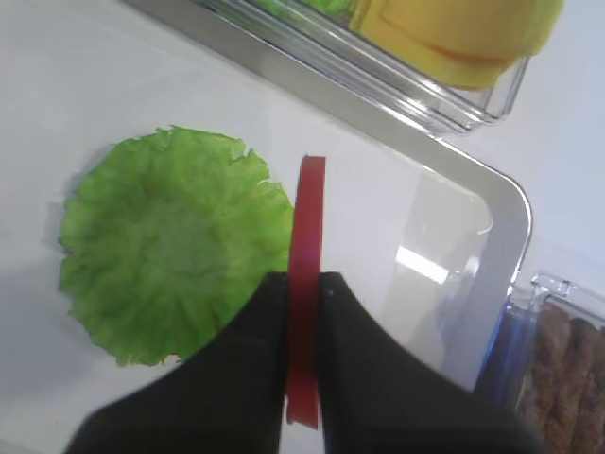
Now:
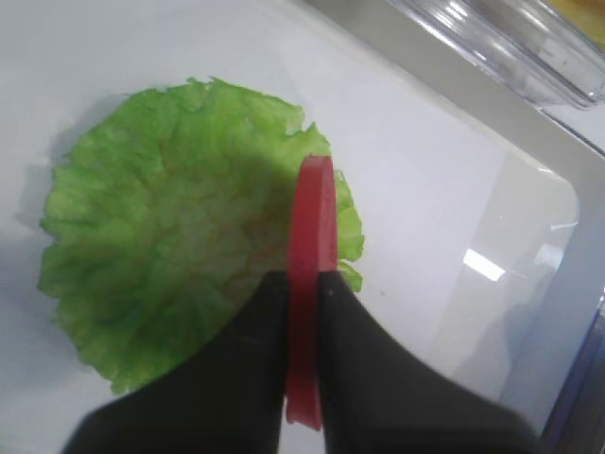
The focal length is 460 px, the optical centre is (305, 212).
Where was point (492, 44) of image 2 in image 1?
[384, 94]
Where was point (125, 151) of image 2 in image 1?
[112, 182]
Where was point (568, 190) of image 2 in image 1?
[478, 202]
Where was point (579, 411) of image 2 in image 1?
[490, 379]
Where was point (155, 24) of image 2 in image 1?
[136, 92]
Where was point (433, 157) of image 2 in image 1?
[359, 180]
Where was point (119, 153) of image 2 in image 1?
[108, 183]
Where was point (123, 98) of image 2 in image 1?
[113, 146]
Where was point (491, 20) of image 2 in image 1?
[376, 74]
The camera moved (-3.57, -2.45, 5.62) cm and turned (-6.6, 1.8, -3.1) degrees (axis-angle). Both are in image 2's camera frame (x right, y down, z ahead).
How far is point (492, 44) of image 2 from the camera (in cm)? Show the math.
In image 1: (384, 94)
Lens distortion: small
Corrected for the turn = (384, 94) rotated by (6.6, -1.8, 3.1) degrees = (380, 41)
Parallax in x = 380 - 492 = -112 px
Pixels from centre = 380 - 305 = 75 px
Depth = (focal length · move right - pixels from centre · move ahead) / parallax = (460 · (-3.57) - 75 · 5.62) / (-112) = (-1642.2 - 421.5) / (-112) = -2063.7 / (-112) = 18.4 cm
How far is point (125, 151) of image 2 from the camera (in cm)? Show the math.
In image 1: (112, 182)
Lens distortion: small
Corrected for the turn = (112, 182) rotated by (6.6, -1.8, 3.1) degrees = (95, 116)
Parallax in y = 116 - 151 = -35 px
Pixels from centre = 116 - 212 = -96 px
Depth = (focal length · move down - pixels from centre · move ahead) / parallax = (460 · (-2.45) - (-96) · 5.62) / (-35) = (-1127 - (-539.52)) / (-35) = -587.48 / (-35) = 16.8 cm
